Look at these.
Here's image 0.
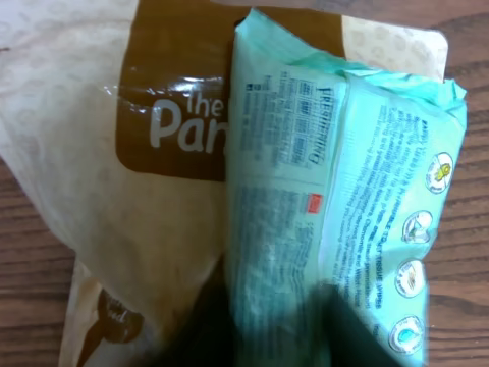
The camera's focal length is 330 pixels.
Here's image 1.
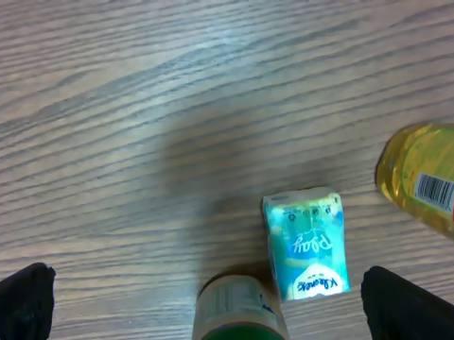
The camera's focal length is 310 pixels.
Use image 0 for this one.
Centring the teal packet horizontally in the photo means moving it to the left.
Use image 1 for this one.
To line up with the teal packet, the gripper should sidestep right.
